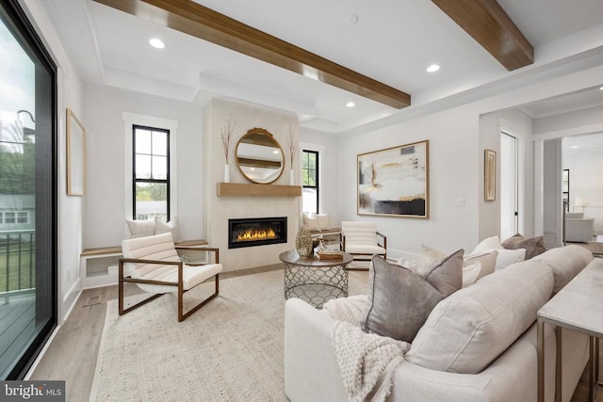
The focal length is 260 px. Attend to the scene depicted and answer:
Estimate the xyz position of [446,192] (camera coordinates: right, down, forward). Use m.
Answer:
(2.30, -0.13, 4.19)

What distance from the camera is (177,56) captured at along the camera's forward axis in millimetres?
3199

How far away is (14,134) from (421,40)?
3595mm

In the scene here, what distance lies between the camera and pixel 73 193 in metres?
2.74

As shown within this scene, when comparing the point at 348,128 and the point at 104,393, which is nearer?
the point at 104,393

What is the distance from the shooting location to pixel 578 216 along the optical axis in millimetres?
7109

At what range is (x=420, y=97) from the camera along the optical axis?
4.21m

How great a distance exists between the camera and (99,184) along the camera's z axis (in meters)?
3.68

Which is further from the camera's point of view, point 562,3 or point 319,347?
point 562,3

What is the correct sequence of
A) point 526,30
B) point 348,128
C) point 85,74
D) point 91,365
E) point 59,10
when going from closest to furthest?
point 91,365 < point 59,10 < point 526,30 < point 85,74 < point 348,128

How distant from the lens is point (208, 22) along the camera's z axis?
2.36 m

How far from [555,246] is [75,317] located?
7713mm

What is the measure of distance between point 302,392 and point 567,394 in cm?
139

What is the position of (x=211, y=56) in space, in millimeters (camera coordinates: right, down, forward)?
(-1093, -1751, 3201)

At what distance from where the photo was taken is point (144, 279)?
2.58m

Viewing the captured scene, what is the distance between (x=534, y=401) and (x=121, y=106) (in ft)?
16.2

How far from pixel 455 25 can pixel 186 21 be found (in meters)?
2.55

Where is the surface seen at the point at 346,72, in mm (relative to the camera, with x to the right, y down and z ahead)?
(586, -1679, 3453)

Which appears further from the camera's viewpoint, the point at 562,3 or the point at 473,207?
the point at 473,207

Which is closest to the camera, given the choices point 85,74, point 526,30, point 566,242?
point 526,30

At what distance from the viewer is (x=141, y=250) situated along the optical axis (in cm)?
273

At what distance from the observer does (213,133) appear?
4.05m

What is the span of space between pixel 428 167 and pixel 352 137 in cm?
199
